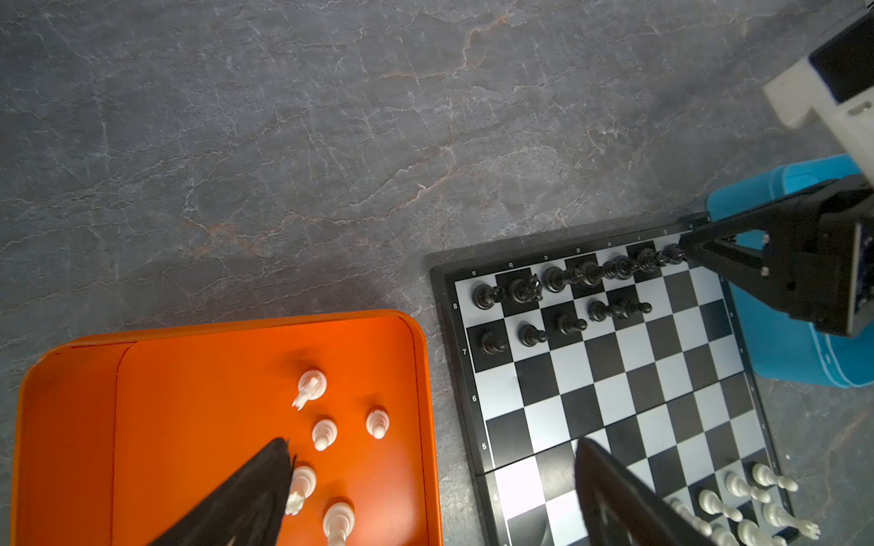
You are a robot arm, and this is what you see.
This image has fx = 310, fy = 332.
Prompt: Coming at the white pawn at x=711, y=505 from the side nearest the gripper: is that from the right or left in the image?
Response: left

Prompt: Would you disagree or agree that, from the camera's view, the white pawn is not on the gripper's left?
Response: agree

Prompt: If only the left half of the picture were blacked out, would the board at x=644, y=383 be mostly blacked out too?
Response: no

